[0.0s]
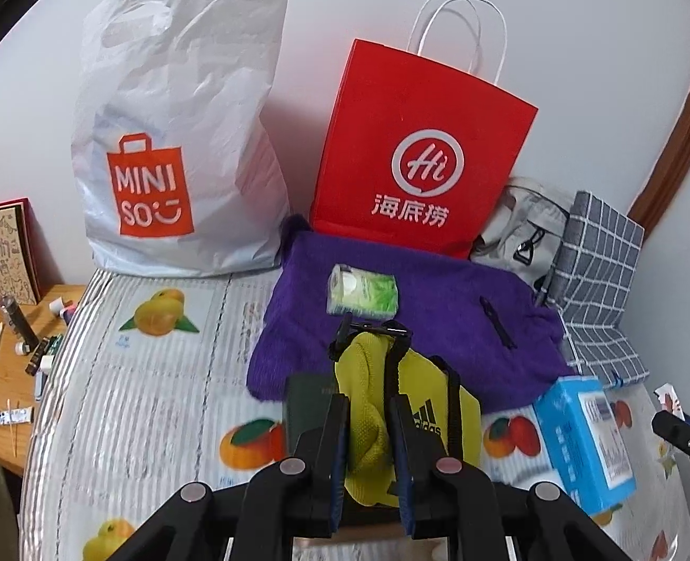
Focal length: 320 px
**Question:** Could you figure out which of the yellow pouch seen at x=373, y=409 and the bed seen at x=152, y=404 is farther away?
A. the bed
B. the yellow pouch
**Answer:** A. the bed

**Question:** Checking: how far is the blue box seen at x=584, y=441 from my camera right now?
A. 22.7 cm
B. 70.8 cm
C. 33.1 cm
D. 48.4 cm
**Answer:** A. 22.7 cm

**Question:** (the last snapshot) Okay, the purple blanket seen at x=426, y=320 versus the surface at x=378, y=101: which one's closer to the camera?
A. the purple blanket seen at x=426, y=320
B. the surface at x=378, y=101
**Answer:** B. the surface at x=378, y=101

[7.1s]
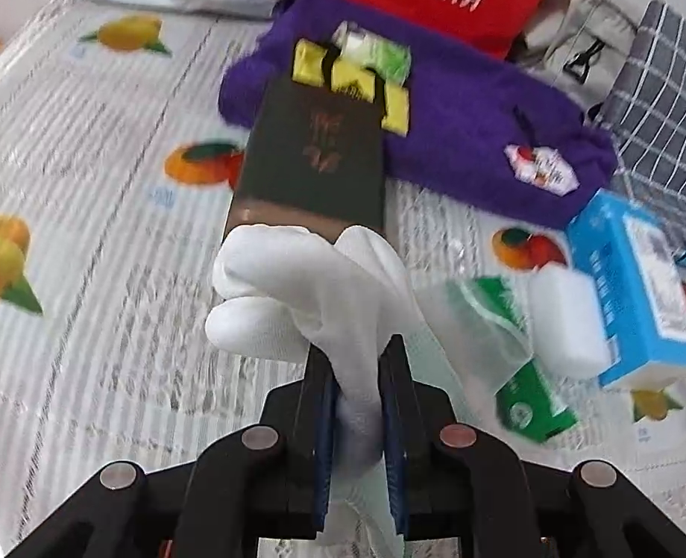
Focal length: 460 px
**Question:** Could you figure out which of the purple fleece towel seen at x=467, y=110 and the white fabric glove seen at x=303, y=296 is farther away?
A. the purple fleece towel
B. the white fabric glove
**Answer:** A. the purple fleece towel

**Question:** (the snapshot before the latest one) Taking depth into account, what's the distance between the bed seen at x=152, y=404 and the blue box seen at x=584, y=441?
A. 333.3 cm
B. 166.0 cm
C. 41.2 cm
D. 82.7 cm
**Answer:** C. 41.2 cm

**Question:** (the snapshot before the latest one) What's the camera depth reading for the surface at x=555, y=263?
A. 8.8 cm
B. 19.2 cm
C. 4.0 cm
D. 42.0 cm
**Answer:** D. 42.0 cm

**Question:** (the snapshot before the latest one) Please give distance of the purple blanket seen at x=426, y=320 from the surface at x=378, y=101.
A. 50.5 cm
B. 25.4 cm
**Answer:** B. 25.4 cm

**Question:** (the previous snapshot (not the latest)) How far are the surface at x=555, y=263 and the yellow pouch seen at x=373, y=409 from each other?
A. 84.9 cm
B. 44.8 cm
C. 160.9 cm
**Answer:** B. 44.8 cm

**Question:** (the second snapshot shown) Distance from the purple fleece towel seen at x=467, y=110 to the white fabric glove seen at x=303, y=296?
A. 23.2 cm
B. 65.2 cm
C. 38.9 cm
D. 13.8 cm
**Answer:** C. 38.9 cm

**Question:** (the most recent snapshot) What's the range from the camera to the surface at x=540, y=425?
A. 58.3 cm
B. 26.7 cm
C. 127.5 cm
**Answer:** B. 26.7 cm

